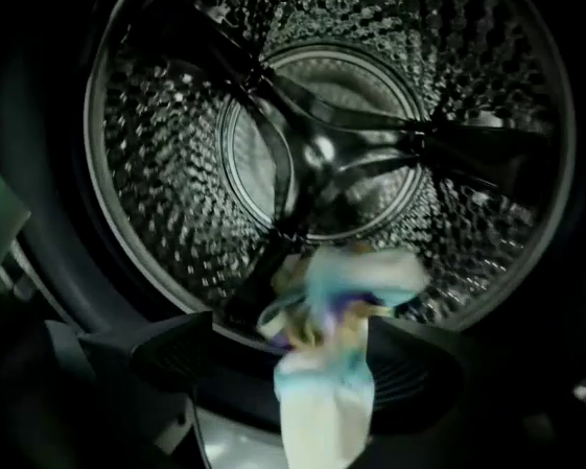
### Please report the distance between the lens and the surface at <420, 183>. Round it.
0.30 m

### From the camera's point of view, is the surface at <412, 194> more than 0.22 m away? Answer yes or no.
yes

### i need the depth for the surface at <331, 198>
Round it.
0.39 m

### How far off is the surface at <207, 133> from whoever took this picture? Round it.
0.30 m

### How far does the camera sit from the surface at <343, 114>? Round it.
0.28 m

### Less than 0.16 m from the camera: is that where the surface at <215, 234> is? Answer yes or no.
no

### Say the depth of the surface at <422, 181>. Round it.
0.29 m

